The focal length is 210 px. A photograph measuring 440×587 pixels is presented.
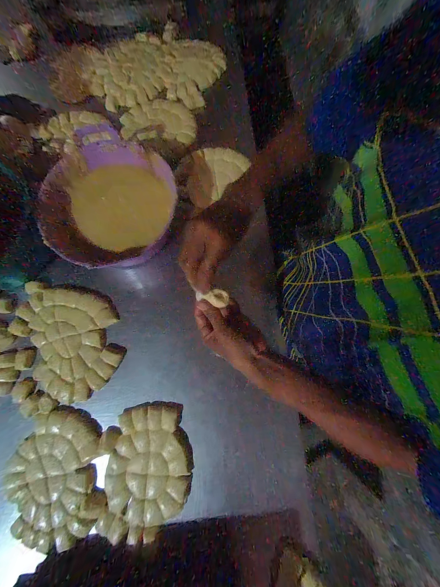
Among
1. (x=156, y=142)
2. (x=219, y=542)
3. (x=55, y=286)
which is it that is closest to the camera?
(x=219, y=542)

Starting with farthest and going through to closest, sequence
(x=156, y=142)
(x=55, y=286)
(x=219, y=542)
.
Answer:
(x=156, y=142) > (x=55, y=286) > (x=219, y=542)

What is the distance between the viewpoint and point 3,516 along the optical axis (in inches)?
16.37

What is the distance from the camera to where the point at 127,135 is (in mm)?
573

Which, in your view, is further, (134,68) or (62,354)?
(134,68)

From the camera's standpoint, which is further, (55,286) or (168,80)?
(168,80)

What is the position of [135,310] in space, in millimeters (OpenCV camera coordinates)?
(-202, 42, 510)

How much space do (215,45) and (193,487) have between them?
112.9 cm

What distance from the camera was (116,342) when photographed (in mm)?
489

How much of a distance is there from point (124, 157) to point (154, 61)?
0.377 metres

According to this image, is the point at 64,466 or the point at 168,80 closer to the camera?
the point at 64,466

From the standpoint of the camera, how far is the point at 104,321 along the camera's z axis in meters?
0.497

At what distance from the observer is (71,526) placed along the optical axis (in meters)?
0.404

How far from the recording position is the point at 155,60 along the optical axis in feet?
2.034

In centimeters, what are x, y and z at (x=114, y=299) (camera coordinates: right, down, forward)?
(-25.1, 1.5, 51.3)

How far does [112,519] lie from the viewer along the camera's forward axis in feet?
1.347

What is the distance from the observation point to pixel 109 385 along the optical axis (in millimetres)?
472

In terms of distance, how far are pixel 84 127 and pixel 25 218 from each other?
314 millimetres

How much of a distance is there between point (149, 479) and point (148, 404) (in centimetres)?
13.4

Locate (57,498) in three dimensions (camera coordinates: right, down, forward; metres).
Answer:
(-0.317, 0.399, 0.418)

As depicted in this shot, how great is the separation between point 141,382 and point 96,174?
19.13 inches

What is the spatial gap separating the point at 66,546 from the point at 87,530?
1.84 inches

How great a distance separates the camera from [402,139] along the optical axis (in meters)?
0.227
